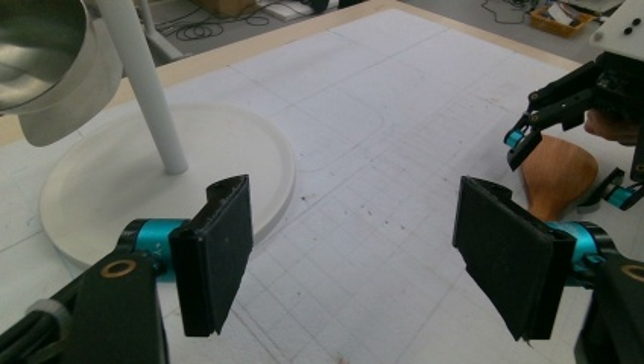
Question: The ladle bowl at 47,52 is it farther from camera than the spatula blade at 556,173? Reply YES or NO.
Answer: NO

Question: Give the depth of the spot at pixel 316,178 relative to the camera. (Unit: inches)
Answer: approx. 12.2 in

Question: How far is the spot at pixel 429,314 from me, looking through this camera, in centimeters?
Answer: approx. 22.6 cm

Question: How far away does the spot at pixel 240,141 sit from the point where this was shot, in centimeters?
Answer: approx. 32.3 cm

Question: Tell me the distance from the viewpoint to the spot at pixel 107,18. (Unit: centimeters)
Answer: approx. 19.2 cm

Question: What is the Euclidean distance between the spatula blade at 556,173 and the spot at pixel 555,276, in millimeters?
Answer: approx. 319 mm

